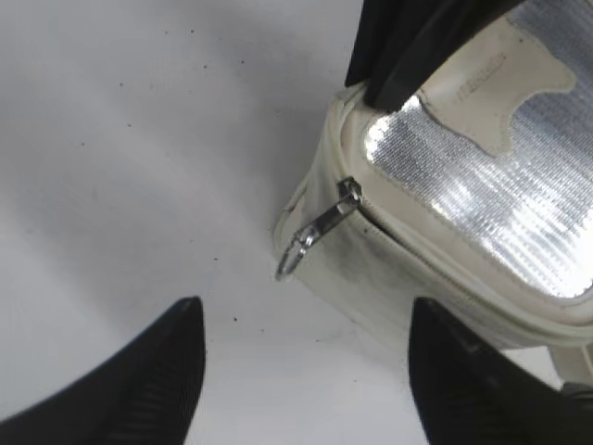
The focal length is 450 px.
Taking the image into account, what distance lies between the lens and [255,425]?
266 mm

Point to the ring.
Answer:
(325,222)

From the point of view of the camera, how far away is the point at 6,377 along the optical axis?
0.25 metres

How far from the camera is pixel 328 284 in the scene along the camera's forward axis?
0.24 m

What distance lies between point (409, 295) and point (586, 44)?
6.29 inches

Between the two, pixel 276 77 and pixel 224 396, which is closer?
pixel 224 396

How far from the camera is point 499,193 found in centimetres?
19.0

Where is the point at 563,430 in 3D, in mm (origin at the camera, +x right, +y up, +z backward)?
(38, -31, -65)

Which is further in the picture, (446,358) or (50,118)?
(50,118)

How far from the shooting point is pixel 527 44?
0.723 feet

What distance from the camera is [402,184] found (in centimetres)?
18.1

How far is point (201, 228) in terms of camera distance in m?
0.30

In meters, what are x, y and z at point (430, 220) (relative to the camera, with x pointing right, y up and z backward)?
(0.052, -0.005, -0.177)

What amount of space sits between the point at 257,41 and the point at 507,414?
0.34 m

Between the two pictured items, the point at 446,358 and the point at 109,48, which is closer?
the point at 446,358

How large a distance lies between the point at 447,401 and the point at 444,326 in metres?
0.01

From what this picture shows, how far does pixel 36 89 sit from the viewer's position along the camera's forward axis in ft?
1.00
